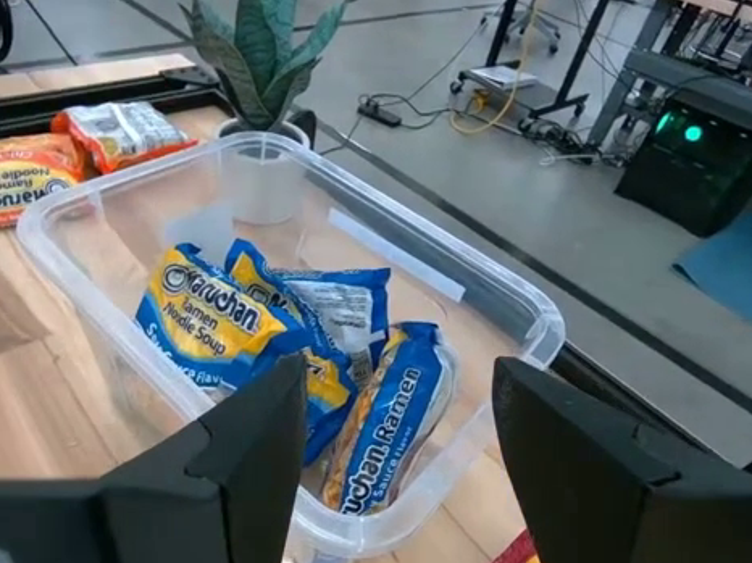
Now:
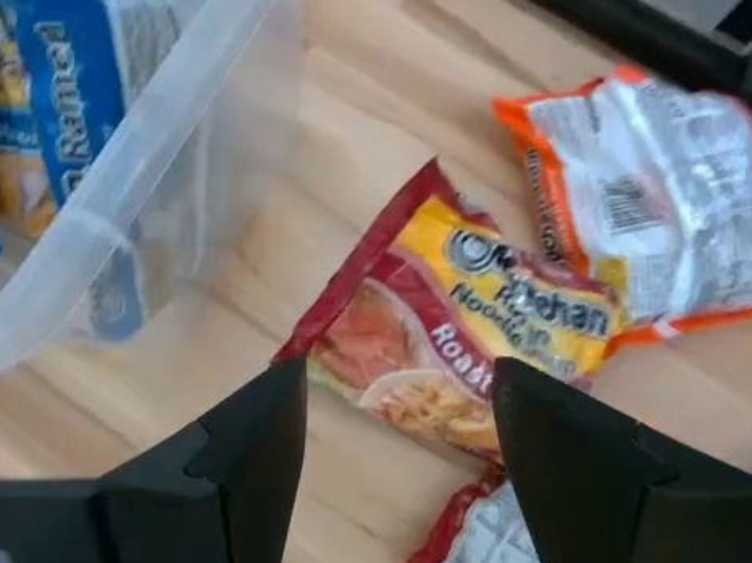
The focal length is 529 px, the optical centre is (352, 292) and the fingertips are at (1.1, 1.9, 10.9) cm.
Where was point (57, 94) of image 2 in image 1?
[393, 402]
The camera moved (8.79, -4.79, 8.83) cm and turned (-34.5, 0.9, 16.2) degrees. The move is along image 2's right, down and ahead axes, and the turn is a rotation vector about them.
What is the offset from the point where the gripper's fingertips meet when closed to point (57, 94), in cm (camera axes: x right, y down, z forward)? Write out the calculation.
Same point in image 1: (393, 402)
Lens distortion: small
With the camera's turn undone = (393, 402) rotated by (34.5, -0.9, -16.2) degrees = (370, 58)
Shift in x = 370 - 57 = 313 px
Pixels from centre = 370 - 352 = 18 px
Depth = (focal length · move right - pixels from centre · move ahead) / shift = (529 · 8.79 - 18 · 8.83) / 313 = (4649.91 - 158.94) / 313 = 4490.97 / 313 = 14.3 cm
Right of the camera = (x - centre x) · depth / focal length = (57 - 352) · 14.3 / 529 = -8.0 cm
Down from the camera = (y - centre y) · depth / focal length = (94 - 292) · 14.3 / 529 = -5.4 cm
From the fingertips = (right, down, depth) - fingertips = (-8.0, -5.4, 14.3) - (1.1, 1.9, 10.9) = (-9.1, -7.3, 3.4) cm
Between the fingers? no
